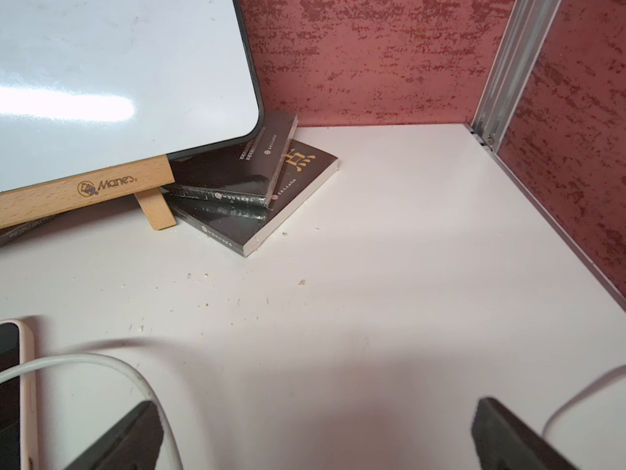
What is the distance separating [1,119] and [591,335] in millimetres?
423

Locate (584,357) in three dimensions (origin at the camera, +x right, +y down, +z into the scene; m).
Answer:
(0.176, 0.074, 0.213)

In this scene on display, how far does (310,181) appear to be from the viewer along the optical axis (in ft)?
1.028

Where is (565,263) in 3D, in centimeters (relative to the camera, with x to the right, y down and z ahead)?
(20.7, 2.2, 26.9)

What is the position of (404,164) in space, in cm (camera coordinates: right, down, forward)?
(10.3, -7.4, 36.7)

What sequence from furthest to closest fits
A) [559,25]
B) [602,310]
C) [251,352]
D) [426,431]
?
1. [559,25]
2. [602,310]
3. [251,352]
4. [426,431]

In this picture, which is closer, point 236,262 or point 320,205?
point 236,262

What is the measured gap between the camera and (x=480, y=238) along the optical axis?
0.942ft

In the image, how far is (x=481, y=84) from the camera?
44.2cm

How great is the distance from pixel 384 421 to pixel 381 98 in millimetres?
379

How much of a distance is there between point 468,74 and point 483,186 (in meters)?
0.179

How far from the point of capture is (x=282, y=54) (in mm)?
397

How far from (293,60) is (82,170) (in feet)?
0.877

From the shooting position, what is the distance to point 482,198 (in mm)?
327

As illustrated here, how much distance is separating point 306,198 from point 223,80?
11.9 centimetres

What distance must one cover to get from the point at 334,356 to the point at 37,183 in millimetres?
236

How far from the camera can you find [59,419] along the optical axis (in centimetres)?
18.4

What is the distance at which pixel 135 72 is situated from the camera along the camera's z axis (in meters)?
0.249

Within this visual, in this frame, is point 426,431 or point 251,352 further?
point 251,352

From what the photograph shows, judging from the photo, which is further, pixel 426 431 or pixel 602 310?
pixel 602 310

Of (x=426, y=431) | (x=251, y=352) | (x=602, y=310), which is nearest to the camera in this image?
(x=426, y=431)

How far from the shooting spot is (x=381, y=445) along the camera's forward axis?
17.7cm

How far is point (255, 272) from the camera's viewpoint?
0.255 meters
